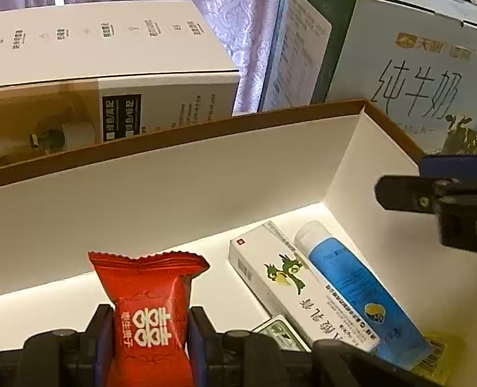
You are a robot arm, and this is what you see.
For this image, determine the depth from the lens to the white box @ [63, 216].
23.8 centimeters
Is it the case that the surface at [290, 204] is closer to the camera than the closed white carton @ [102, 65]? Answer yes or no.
No
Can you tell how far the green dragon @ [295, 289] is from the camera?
28.1 centimeters
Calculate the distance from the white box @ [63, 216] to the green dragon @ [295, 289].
16.1 centimeters
